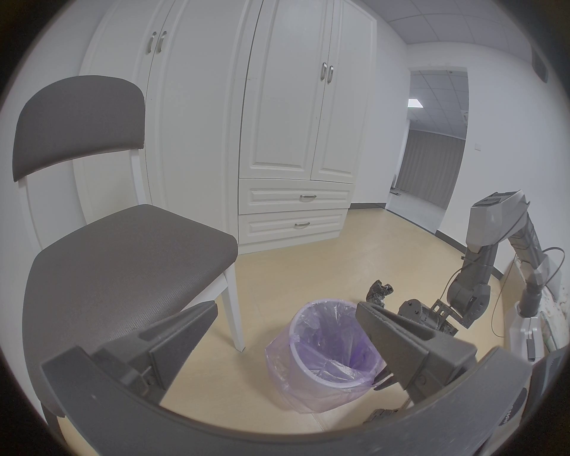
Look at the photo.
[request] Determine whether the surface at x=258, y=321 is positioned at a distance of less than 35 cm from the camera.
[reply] No
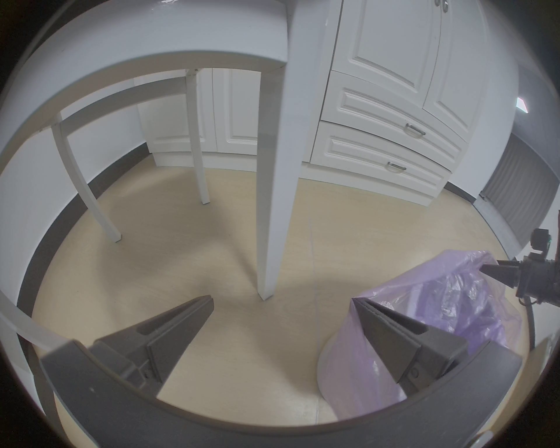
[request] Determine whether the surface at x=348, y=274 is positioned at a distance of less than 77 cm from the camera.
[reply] Yes
